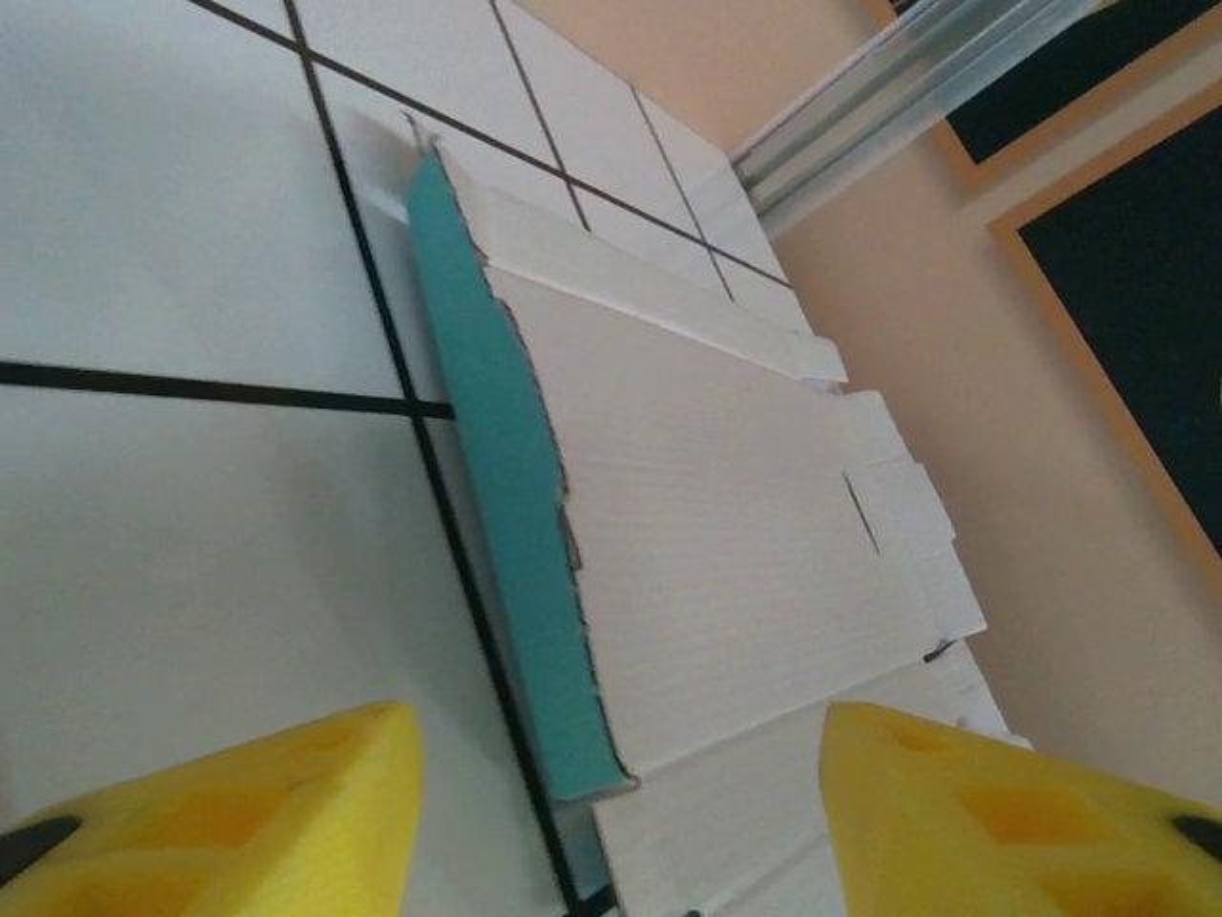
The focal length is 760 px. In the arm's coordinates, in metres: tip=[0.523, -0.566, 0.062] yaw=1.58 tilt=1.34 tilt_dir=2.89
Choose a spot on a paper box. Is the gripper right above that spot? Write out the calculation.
Paper box: at (745, 516)
Going straight down, the gripper lands at: (410, 818)
Gap right in the image ≈ 0.102 m
Gap up in the image ≈ 0.119 m
Image right, in the arm's axes = (cos(yaw), sin(yaw)) = (cos(1.58), sin(1.58)) = (-0.009, 1.000)
Image up, in the arm's axes = (-sin(yaw), cos(yaw)) = (-1.000, -0.009)
Move = gap right · image right + gap up · image up = 0.102 · (-0.009, 1.000) + 0.119 · (-1.000, -0.009) = (-0.120, 0.101) m
New position = tip + move = (0.523, -0.566) + (-0.120, 0.101) = (0.403, -0.465) m
Length of the move = √((-0.120)² + 0.101²) = 0.157 m
Lined up (within 0.02 m)? 0.157 ≥ 0.02, so no
